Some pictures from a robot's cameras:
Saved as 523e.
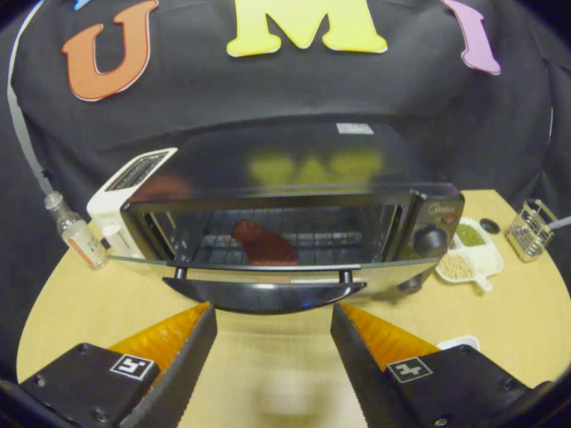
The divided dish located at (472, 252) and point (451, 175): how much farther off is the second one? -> 9.7 in.
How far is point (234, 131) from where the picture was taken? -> 13.5 in.
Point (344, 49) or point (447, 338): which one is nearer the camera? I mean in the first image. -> Point (447, 338).
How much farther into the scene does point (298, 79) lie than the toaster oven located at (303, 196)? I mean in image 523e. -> 9.8 in.
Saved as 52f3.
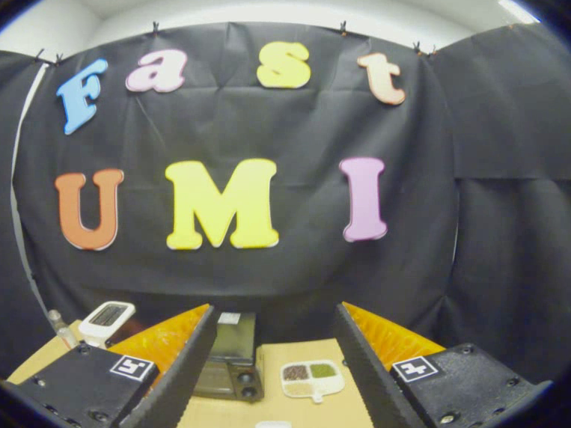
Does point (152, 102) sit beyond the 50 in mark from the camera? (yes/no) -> No.
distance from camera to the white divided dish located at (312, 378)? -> 18.7 in.
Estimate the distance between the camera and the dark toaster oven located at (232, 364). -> 13.9 in.
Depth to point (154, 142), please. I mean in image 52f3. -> 26.0 in.
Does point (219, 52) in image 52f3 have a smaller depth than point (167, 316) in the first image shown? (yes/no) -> No.
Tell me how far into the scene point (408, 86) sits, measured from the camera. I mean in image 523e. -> 16.8 in.
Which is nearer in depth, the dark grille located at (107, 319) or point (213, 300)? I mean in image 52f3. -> The dark grille located at (107, 319).
